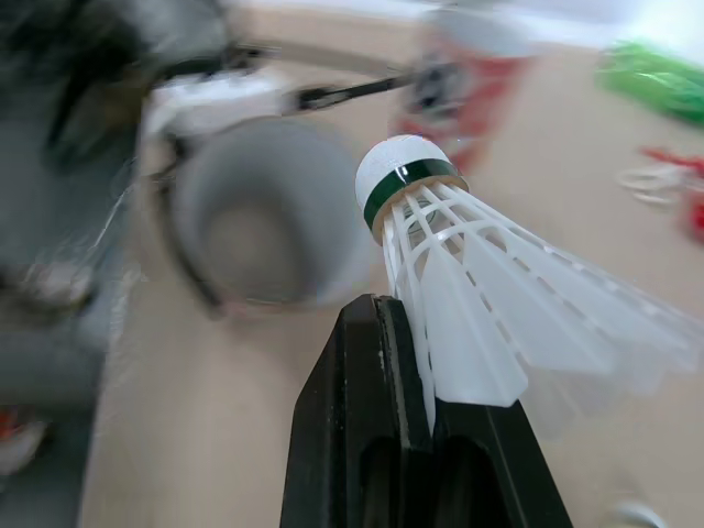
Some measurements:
Operator: Report the depth value at pixel <389, 218>.
Robot: 4 inches, roughly.
Operator: In the actual world, pixel <398, 156> is how far from pixel <208, 391>?
Robot: roughly 8 inches
Operator: Please give distance of pixel <139, 274> from pixel <176, 508>.
Robot: Around 6 inches.
Operator: At what distance from the camera does pixel <139, 274> appear?
Robot: Around 11 inches.
Operator: pixel <176, 508> further from lens than pixel <394, 180>
Robot: Yep.
Operator: Can you tell how far pixel <433, 231> is from the camera?
Robot: I'd say 3 inches.
